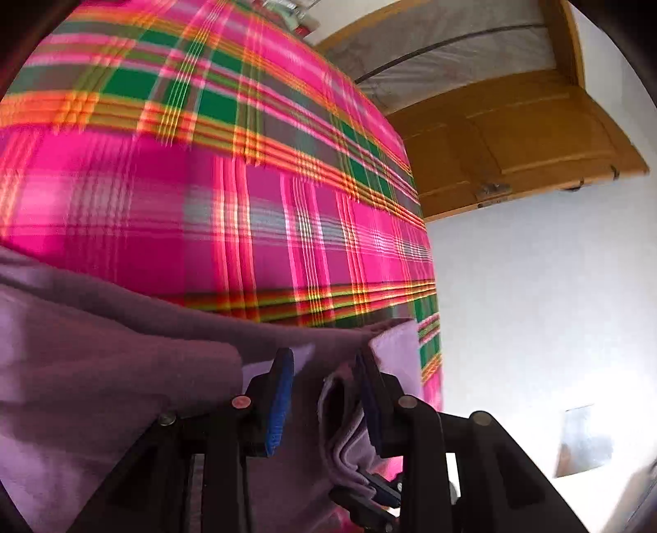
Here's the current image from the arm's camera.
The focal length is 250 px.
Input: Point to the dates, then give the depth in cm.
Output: Not visible.
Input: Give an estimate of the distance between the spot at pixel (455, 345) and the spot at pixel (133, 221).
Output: 139.5 cm.
